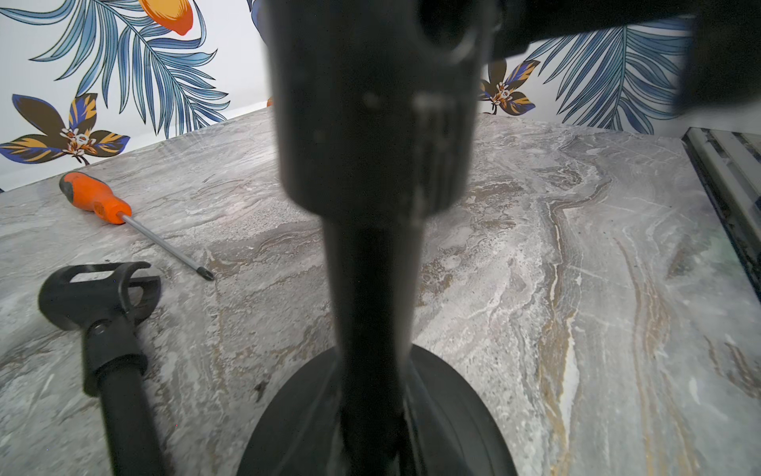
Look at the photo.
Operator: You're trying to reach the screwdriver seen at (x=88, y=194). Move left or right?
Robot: Left, as far as I can tell.
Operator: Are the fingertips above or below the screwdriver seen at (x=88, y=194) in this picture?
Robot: The fingertips appear below the screwdriver seen at (x=88, y=194) in the picture.
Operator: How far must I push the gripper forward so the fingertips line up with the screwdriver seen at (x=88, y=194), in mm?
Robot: About 186 mm along the axis.
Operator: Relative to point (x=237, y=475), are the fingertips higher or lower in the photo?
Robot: The fingertips are higher in the photo.
